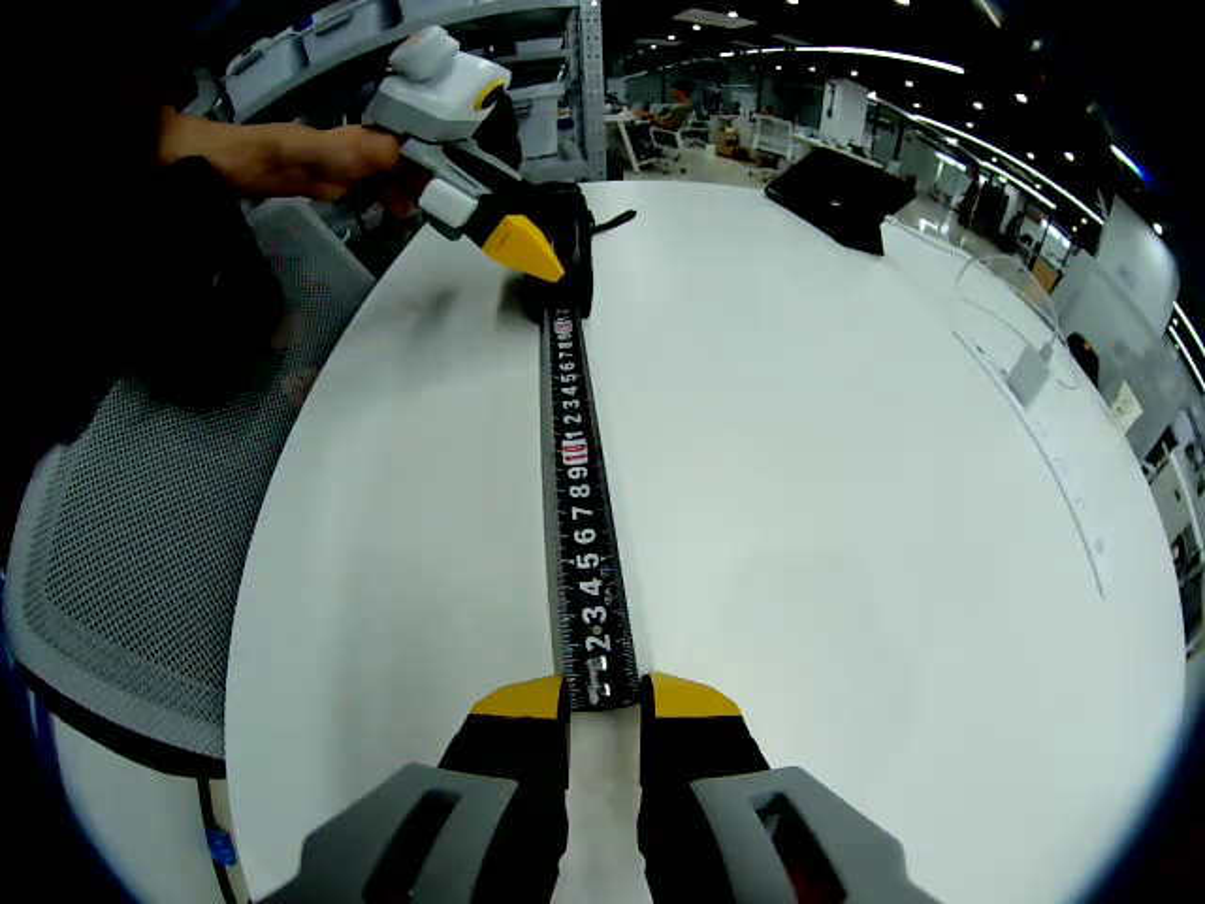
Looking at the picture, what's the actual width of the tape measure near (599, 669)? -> around 2.4cm
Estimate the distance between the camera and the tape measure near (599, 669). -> around 11.2cm
